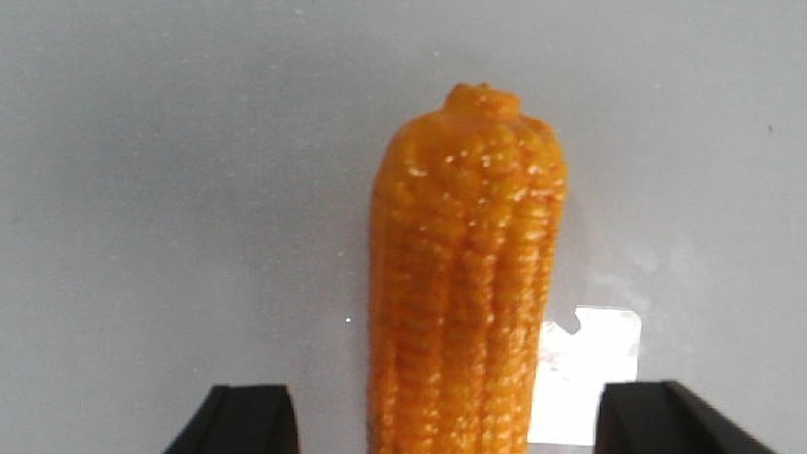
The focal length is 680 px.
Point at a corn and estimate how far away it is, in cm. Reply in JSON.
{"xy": [469, 191], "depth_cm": 14.5}
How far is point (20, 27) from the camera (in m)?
0.184
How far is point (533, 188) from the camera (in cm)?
14.7
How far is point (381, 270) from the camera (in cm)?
15.3
